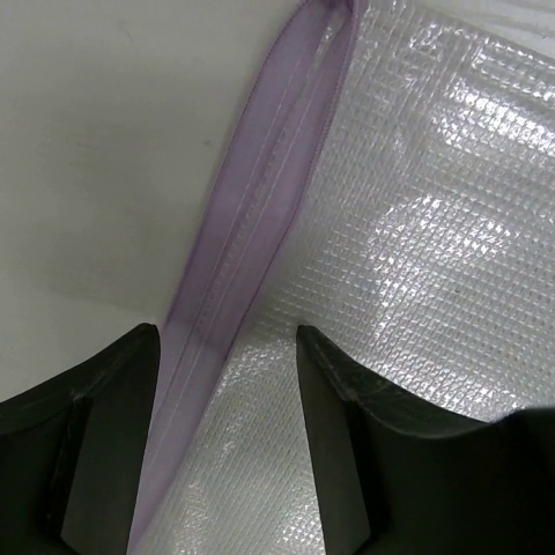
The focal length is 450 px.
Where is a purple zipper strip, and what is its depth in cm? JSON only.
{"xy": [251, 220], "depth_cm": 14.3}
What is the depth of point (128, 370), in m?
0.11
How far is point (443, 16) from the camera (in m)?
0.12
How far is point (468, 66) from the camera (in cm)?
11.8
